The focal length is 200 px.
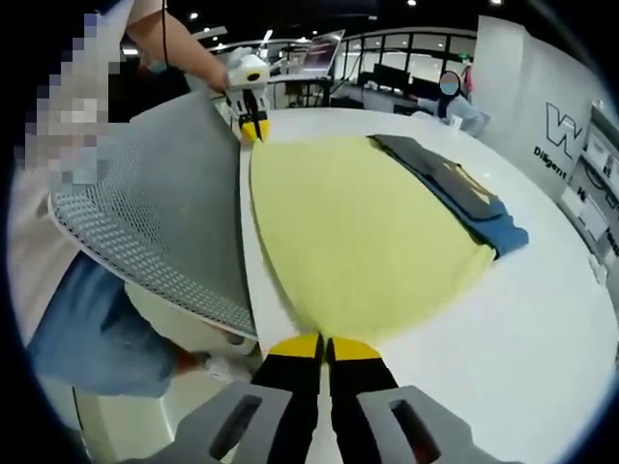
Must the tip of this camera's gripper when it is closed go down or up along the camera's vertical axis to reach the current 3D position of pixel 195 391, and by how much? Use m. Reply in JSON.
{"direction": "down", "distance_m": 0.560}

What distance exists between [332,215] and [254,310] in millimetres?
127

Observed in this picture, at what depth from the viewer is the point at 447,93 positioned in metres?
1.27

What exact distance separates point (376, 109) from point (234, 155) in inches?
95.09

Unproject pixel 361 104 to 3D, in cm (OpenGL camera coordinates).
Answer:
(54.6, 184.9, -226.3)

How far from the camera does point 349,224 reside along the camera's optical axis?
0.686 ft

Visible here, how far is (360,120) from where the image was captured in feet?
1.81

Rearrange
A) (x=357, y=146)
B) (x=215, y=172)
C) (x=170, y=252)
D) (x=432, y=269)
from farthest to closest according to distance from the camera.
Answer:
(x=357, y=146) → (x=215, y=172) → (x=432, y=269) → (x=170, y=252)

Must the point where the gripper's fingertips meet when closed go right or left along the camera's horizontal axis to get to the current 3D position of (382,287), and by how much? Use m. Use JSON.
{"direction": "right", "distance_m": 0.039}

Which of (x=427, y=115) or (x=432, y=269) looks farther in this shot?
(x=427, y=115)

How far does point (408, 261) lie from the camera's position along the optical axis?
0.592 ft

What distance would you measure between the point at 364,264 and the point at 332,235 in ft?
0.14

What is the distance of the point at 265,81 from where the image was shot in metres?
0.29

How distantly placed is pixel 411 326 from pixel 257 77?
42.4cm

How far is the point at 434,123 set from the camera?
77.5 cm

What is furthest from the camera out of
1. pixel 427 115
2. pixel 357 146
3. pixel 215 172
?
pixel 427 115

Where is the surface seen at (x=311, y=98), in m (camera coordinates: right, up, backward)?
(-0.190, 3.182, -3.698)

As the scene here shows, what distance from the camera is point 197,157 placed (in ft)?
0.67

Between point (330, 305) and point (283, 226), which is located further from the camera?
point (283, 226)

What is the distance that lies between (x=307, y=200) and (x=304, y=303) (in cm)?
12.8

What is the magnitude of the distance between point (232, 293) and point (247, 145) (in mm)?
327

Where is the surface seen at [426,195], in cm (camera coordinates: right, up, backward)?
(15.4, 6.8, -26.6)

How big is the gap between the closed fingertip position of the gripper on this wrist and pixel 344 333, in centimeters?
1.0

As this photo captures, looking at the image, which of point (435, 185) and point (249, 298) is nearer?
point (249, 298)

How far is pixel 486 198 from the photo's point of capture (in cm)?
28.7

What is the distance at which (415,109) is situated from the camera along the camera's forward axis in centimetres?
178.7

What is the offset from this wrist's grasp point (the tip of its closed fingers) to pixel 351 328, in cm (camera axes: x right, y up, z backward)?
(1.1, -0.5, -0.7)
